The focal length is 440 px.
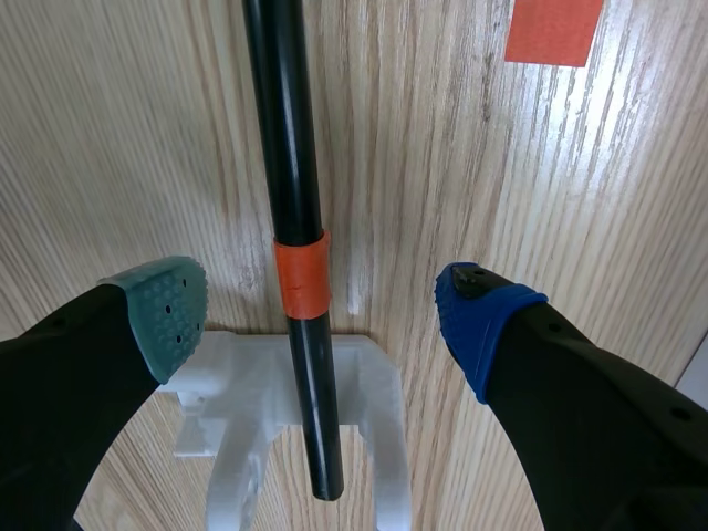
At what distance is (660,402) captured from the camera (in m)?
0.065

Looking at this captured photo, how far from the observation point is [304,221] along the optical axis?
3.84 inches

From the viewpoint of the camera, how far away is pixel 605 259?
13.5 cm

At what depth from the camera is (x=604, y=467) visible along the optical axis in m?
0.070

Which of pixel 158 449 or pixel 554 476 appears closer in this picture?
pixel 554 476

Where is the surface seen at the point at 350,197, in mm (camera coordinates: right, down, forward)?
(-3, -19, 125)

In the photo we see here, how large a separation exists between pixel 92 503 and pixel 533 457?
241 mm

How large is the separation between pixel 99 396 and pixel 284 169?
63mm

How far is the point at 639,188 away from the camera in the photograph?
0.399 feet

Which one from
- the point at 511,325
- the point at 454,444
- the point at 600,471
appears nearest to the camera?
the point at 600,471

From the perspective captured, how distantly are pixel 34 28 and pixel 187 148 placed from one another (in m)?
0.041

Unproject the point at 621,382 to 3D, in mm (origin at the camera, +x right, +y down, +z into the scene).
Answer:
(42, 19, 69)

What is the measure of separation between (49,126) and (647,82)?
153 millimetres

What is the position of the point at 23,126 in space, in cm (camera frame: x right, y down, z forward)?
(-8.8, -3.6, 11.1)

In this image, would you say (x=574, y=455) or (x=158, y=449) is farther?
(x=158, y=449)

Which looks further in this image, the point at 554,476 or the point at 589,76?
the point at 589,76

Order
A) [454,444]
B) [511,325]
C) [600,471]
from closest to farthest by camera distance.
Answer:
1. [600,471]
2. [511,325]
3. [454,444]

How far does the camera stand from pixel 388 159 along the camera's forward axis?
0.118m

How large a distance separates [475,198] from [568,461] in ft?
0.235

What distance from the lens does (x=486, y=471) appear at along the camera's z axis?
205 millimetres

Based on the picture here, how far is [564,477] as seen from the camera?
79 mm

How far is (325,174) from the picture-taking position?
121mm

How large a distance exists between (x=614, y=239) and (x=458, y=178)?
0.054m
